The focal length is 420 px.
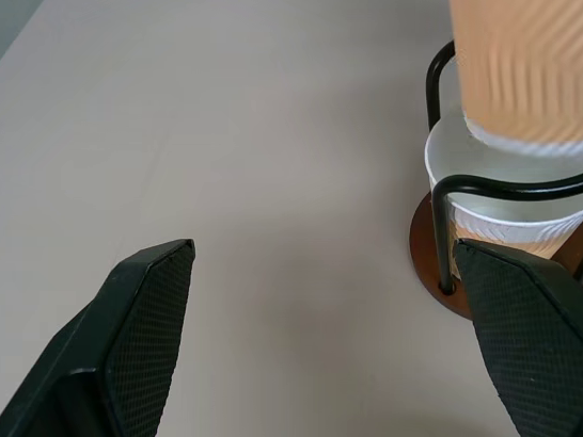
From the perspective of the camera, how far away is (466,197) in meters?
0.175

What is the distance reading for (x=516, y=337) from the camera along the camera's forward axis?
7.9 centimetres

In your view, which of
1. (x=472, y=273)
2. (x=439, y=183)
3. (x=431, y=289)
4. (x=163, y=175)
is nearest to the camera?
(x=472, y=273)

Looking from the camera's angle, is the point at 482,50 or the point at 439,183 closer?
the point at 482,50

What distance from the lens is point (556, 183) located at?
0.482 feet

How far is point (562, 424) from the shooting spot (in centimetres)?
6.7

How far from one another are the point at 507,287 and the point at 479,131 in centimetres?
8.6

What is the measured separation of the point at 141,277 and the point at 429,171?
15.0cm

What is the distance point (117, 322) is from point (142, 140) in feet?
1.233

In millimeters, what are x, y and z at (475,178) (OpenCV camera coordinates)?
(69, -15, 159)

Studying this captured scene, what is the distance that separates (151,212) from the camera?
358mm

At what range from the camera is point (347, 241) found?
28.8cm

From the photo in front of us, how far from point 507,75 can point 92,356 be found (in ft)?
0.439

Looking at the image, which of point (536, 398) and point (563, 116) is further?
point (563, 116)

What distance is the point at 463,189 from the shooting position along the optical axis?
0.162 m

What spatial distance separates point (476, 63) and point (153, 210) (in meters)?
0.288

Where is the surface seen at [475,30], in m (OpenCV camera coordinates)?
(0.056, -0.057, 0.128)

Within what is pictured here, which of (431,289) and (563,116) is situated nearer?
(563,116)

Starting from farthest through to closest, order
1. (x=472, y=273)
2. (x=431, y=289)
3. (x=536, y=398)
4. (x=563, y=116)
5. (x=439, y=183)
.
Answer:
(x=431, y=289)
(x=439, y=183)
(x=563, y=116)
(x=472, y=273)
(x=536, y=398)

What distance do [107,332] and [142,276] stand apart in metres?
0.013

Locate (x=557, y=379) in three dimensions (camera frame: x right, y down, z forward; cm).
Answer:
(4.3, 2.6, 6.8)

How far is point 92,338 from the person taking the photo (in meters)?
0.061

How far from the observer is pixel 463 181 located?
0.162 meters
